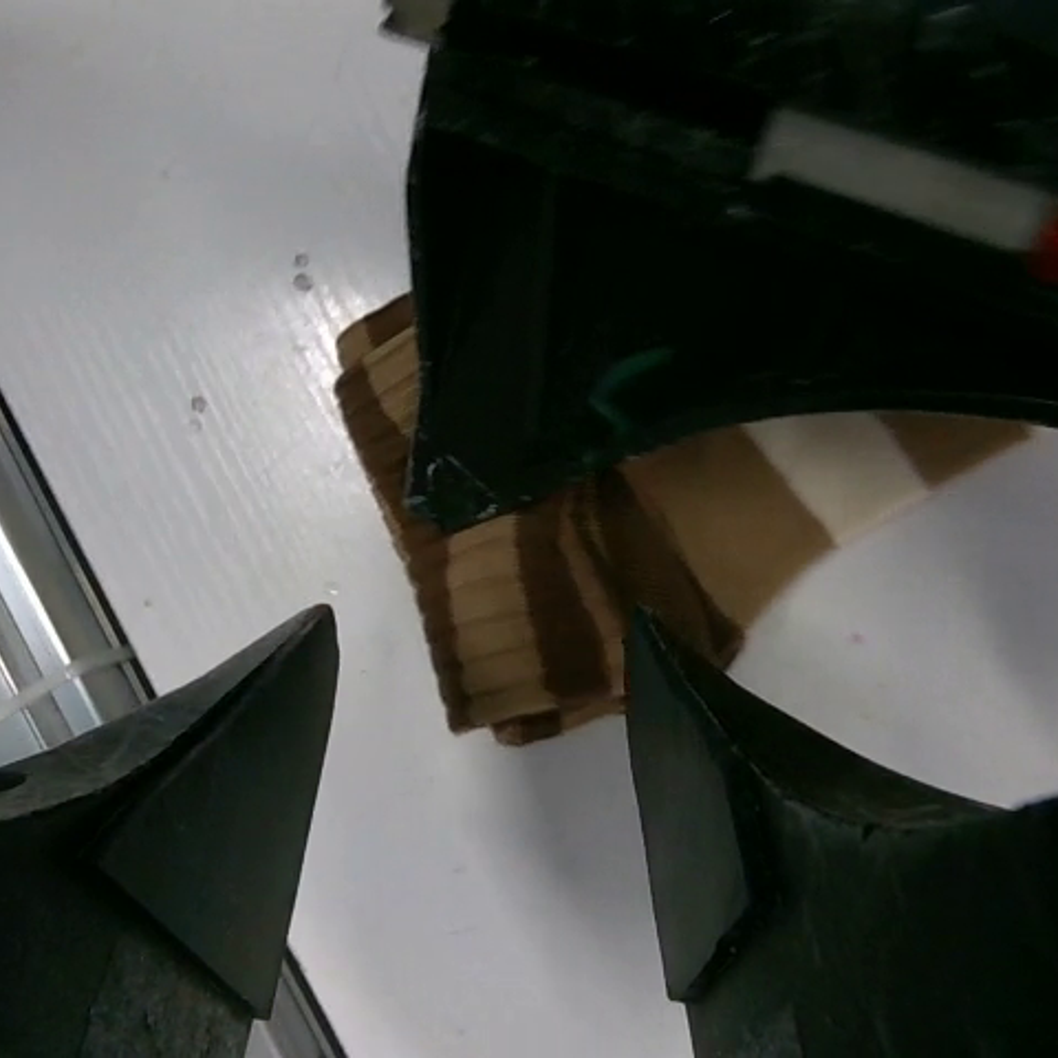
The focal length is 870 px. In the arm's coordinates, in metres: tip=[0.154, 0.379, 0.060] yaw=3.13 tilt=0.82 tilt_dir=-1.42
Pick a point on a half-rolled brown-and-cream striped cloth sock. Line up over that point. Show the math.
Half-rolled brown-and-cream striped cloth sock: pixel (702, 527)
Where the gripper would land: (502, 610)
Gap right in the image ≈ 0.039 m
Gap up in the image ≈ 0.016 m
Image right, in the arm's axes = (cos(yaw), sin(yaw)) = (cos(3.13), sin(3.13)) = (-1.000, 0.012)
Image up, in the arm's axes = (-sin(yaw), cos(yaw)) = (-0.012, -1.000)
Move = gap right · image right + gap up · image up = 0.039 · (-1.000, 0.012) + 0.016 · (-0.012, -1.000) = (-0.039, -0.016) m
Target = tip + move = (0.154, 0.379) + (-0.039, -0.016) = (0.115, 0.363) m
Distance to move = √((-0.039)² + (-0.016)²) = 0.042 m
Lined up before the move (within 0.02 m)? 0.042 ≥ 0.02, so no
